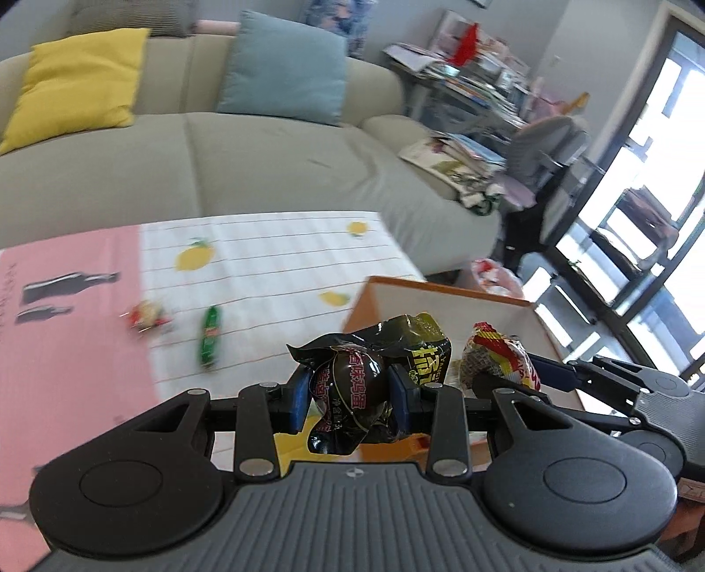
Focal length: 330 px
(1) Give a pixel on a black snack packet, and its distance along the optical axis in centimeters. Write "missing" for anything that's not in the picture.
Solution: x=352, y=396, 13.3 centimetres
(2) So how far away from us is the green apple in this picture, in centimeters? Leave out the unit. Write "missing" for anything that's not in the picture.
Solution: missing
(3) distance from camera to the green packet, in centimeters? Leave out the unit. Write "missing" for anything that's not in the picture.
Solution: 36.1
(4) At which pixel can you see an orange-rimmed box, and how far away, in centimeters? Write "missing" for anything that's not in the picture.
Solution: x=445, y=292, 41.8 centimetres
